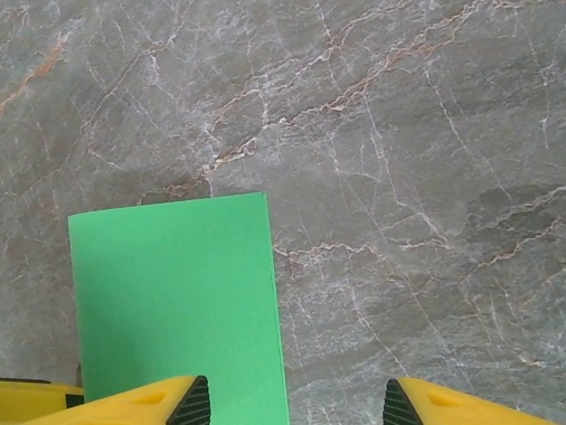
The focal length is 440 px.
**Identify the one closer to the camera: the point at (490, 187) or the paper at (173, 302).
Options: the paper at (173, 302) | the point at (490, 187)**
the point at (490, 187)

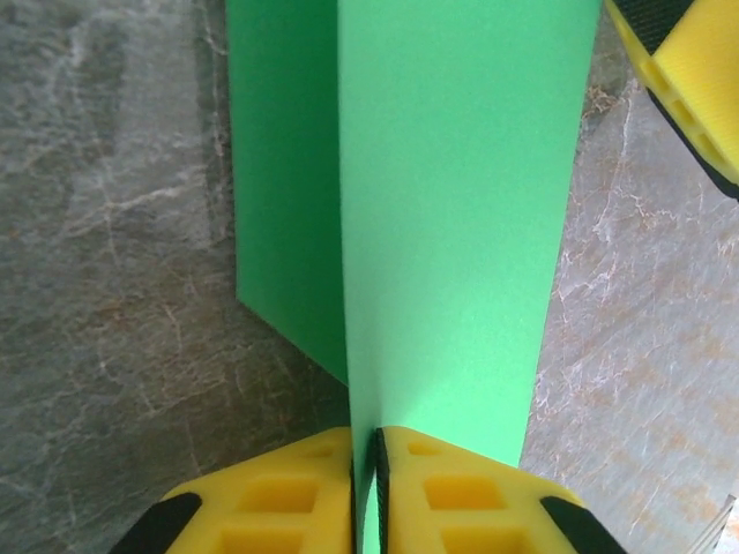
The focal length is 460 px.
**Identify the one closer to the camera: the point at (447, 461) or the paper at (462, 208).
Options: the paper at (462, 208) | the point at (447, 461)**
the point at (447, 461)

